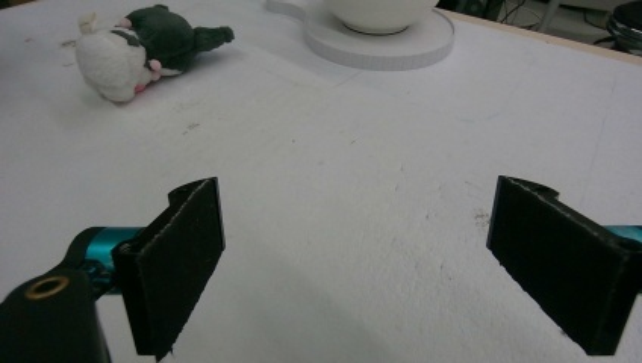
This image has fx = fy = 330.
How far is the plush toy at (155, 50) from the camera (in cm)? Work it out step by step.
Real size ≈ 12.9 cm
Edges: (78, 61), (230, 40)
Size in the image = √((230 − 78)² + (61 − 40)²) = 153 px
Depth = focal length × real size ÷ size in the image = 330 × 12.9 ÷ 153 = 27.8 cm
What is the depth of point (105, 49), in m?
0.250
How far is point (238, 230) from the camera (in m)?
0.185
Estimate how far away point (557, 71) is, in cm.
31.0
